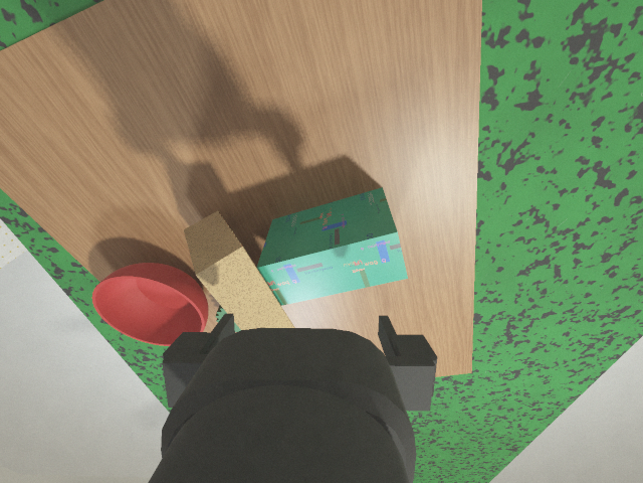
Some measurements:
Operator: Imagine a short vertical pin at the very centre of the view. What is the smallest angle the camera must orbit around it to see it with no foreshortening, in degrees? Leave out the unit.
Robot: 54
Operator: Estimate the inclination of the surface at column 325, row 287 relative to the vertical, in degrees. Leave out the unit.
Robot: 90
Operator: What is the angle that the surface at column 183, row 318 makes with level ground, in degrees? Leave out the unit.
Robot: 51
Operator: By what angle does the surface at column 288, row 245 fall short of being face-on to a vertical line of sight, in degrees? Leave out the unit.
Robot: 90
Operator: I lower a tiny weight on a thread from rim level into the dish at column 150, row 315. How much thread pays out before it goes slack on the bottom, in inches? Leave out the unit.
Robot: 1.4
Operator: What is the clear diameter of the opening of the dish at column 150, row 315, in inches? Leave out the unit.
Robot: 4.0
